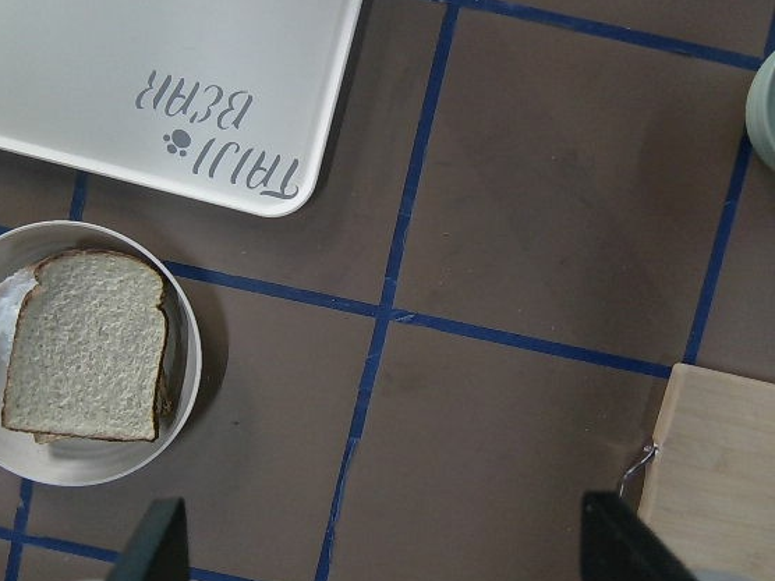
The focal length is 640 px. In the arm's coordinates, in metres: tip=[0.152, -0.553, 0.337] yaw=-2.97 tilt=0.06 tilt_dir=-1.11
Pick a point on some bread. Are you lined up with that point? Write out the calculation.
Bread: at (92, 325)
Going straight down, the gripper lands at: (357, 335)
Gap right in the picture ~ -0.190 m
Gap up in the picture ~ 0.014 m
Picture right, in the arm's axes = (cos(yaw), sin(yaw)) = (cos(-2.97), sin(-2.97)) = (-0.985, -0.171)
Picture up, in the arm's axes = (-sin(yaw), cos(yaw)) = (0.171, -0.985)
Move = gap right * picture right + gap up * picture up = -0.190 * (-0.985, -0.171) + 0.014 * (0.171, -0.985) = (0.190, 0.019) m
New position = tip + move = (0.152, -0.553) + (0.190, 0.019) = (0.342, -0.534) m
Distance to move = sqrt(0.190**2 + 0.019**2) = 0.191 m
Lined up (within 0.02 m)? 0.191 >= 0.02, so no
